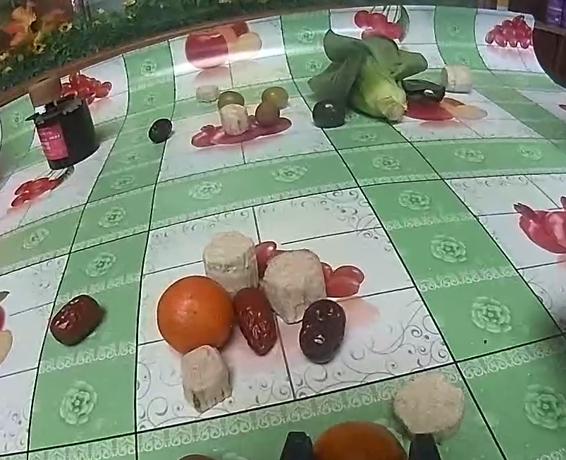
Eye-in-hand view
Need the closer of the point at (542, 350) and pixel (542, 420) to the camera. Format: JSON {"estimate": "pixel (542, 420)"}
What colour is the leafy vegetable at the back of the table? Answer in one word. Green
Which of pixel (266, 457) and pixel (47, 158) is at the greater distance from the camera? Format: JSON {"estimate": "pixel (47, 158)"}
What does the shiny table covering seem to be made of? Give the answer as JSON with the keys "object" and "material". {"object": "table covering", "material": "plastic or vinyl"}
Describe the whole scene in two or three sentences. A table with a patterned covering has various foods scattered across it, including round citrus-like fruit, wrinkled dried fruits that look like dates, pale chunky pieces and a leafy vegetable. A small dark bottle stands towards the back left, and there is foliage along the far edge. The tips of a dark gripper show at the bottom of the picture.
